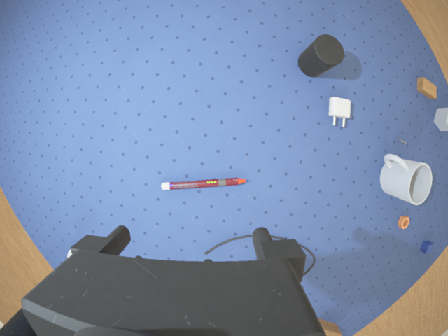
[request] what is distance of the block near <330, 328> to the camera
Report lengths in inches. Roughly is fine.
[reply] In this image, the depth of the block near <330, 328> is roughly 15 in.
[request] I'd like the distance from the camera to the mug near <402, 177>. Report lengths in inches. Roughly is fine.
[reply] From the viewpoint of this photo, the mug near <402, 177> is 11 in away.
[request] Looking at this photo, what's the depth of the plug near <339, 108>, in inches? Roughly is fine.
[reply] Relative to the camera, the plug near <339, 108> sits at a depth of 12 in.
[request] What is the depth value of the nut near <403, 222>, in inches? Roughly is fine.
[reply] From where the picture was taken, the nut near <403, 222> is about 14 in away.
